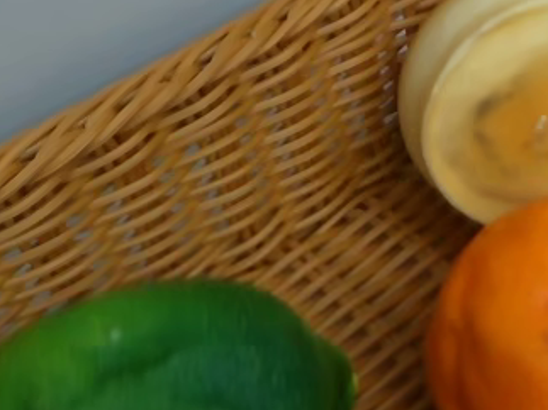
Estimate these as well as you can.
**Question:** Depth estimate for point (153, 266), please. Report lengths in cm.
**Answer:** 25.9 centimetres

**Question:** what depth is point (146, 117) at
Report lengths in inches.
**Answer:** 9.2 inches

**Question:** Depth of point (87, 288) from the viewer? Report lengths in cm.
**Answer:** 25.0 centimetres

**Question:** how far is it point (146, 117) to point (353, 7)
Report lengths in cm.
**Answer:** 6.5 centimetres

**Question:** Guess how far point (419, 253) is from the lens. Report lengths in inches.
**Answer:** 11.1 inches

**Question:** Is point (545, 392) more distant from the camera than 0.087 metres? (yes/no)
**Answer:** yes

